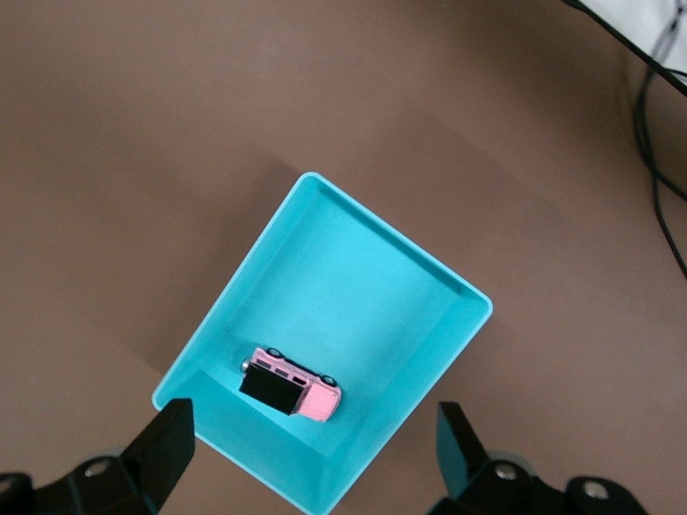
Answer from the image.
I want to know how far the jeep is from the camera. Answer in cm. 50.5 centimetres.
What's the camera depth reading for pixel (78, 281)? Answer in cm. 56.0 centimetres.
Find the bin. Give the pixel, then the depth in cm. (429, 355), 48.6 centimetres
